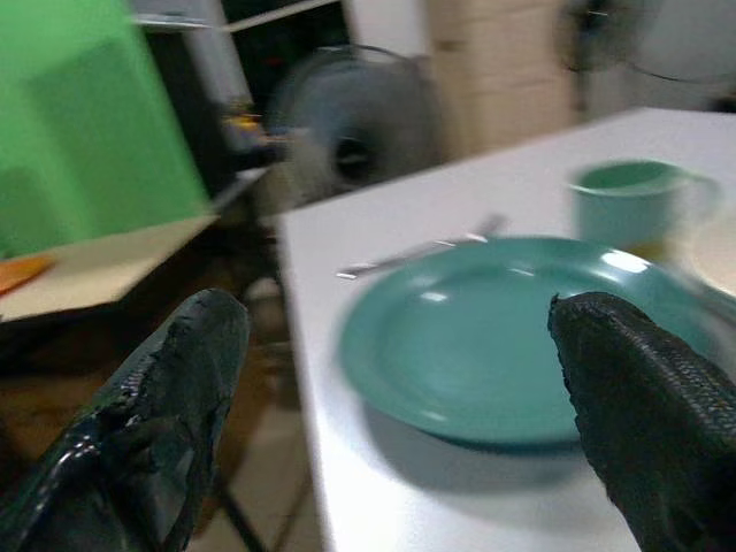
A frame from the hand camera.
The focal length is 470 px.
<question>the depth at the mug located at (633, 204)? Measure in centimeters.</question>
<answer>34.4 cm</answer>
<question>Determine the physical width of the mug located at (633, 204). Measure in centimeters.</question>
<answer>7.7 cm</answer>
